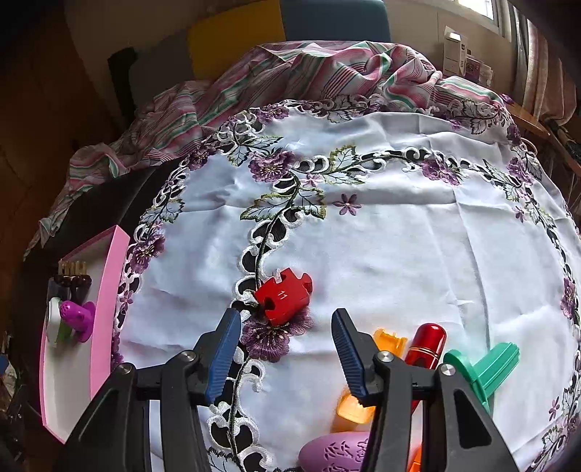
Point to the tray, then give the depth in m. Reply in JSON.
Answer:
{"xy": [105, 291], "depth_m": 0.188}

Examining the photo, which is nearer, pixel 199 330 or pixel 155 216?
pixel 199 330

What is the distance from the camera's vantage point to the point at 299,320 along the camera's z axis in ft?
0.564

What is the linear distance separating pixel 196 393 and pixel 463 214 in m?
0.279

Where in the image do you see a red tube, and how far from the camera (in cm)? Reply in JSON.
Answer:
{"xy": [427, 343], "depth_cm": 12.2}

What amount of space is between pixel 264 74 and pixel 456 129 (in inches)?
17.23

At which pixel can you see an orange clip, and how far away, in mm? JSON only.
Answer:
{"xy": [390, 340], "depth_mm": 140}

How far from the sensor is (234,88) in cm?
46.7

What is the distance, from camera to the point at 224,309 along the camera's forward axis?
187mm

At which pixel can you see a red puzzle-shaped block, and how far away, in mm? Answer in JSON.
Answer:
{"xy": [285, 300], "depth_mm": 168}

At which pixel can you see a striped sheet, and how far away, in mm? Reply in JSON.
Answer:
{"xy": [309, 72], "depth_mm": 342}

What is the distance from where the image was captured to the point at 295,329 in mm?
168

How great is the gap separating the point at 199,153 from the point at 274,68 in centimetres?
30.5

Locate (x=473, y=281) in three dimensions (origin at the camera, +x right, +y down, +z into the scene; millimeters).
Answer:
(177, 26, 153)

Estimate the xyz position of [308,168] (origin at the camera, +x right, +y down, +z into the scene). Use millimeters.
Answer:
(29, -109, 269)

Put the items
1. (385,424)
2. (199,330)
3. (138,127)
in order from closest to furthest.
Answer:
(385,424) → (199,330) → (138,127)

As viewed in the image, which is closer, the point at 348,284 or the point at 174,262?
the point at 348,284

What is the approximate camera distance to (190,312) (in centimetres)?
18.9

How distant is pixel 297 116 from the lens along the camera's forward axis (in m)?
0.340

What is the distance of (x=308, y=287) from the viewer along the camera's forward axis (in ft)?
0.583

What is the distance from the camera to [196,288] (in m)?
0.202

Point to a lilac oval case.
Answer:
(338, 452)

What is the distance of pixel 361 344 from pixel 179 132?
0.603 meters
